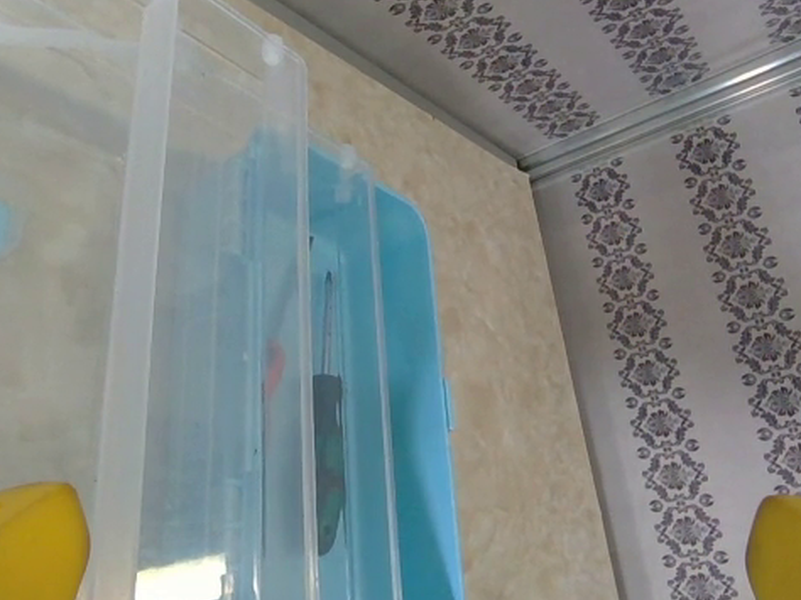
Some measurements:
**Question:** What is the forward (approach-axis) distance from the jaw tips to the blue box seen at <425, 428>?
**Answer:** The along-axis distance from the fingertips to the blue box seen at <425, 428> works out to 25.6cm.

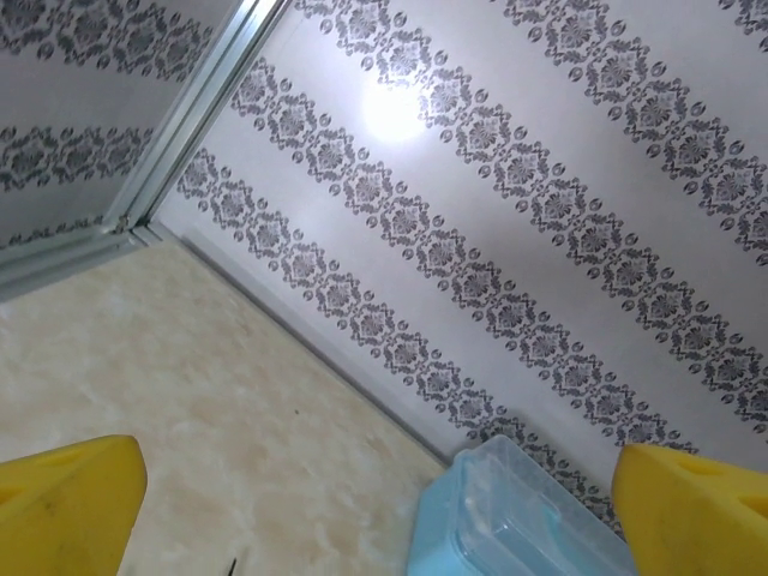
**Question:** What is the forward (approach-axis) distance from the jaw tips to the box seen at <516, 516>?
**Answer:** The along-axis distance from the fingertips to the box seen at <516, 516> works out to 22.4cm.

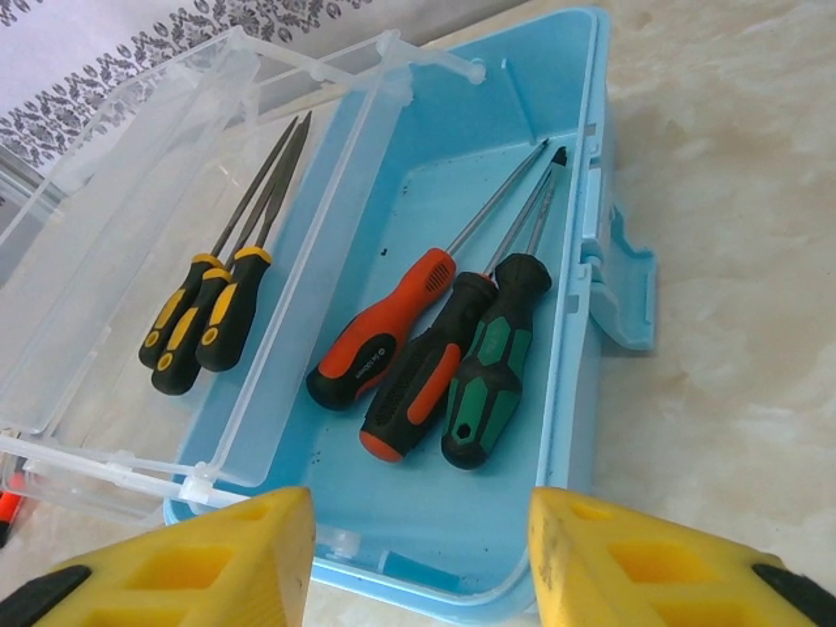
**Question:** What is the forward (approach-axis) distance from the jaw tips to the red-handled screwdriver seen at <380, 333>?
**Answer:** The along-axis distance from the fingertips to the red-handled screwdriver seen at <380, 333> works out to 15.8cm.

